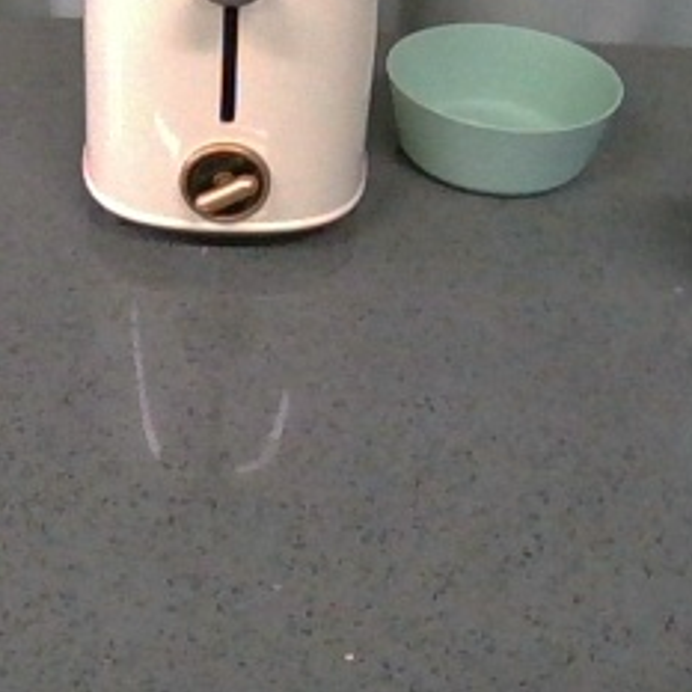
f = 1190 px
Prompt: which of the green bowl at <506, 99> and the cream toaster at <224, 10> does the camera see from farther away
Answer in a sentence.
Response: Of the pair the green bowl at <506, 99> and the cream toaster at <224, 10>, the one farther out is the green bowl.

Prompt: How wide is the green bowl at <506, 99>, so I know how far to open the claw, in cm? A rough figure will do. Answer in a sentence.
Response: To grasp the green bowl at <506, 99>, the gripper must open about 11 cm.

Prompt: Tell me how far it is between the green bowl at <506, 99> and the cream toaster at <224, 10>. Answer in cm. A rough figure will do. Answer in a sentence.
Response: The estimated distance from the cream toaster at <224, 10> to the green bowl at <506, 99> is 25 cm.

